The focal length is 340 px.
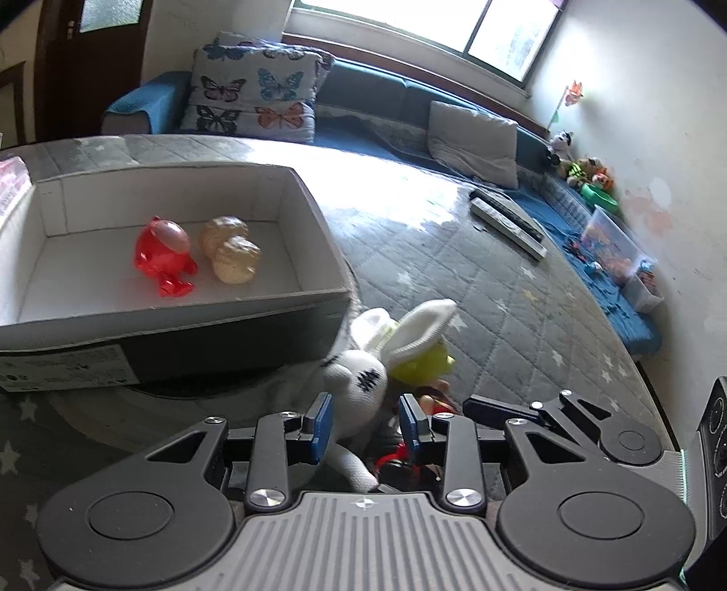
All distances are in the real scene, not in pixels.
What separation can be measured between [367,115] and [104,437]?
1.864 meters

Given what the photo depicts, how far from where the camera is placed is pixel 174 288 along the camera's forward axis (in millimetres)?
231

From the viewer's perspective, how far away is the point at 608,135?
1573 mm

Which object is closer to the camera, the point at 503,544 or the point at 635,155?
the point at 503,544

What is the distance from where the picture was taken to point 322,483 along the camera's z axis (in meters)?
0.191

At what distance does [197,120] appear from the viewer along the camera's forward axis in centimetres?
112.5

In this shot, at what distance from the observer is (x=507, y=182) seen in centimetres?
174.0

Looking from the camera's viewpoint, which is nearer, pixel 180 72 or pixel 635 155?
pixel 180 72

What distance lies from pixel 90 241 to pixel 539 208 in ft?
6.660

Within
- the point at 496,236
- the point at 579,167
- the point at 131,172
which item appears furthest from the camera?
the point at 579,167

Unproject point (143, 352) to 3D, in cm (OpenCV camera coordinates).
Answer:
(-12.5, 1.8, 15.8)

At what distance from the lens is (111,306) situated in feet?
0.693

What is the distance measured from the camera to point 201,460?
0.069 meters

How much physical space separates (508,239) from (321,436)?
1.660 feet

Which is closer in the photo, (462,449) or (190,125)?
(462,449)

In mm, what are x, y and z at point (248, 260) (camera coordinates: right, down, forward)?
(-93, -46, 251)

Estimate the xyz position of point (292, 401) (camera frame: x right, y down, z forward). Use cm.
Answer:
(-5.1, 5.6, 22.6)

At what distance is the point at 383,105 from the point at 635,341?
173.6 centimetres

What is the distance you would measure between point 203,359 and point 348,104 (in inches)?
69.82

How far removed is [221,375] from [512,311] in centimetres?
32.4

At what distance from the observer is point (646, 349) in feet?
4.093

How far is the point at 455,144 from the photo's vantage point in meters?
1.685

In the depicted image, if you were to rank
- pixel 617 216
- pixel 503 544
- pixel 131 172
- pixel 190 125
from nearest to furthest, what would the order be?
pixel 503 544
pixel 131 172
pixel 190 125
pixel 617 216
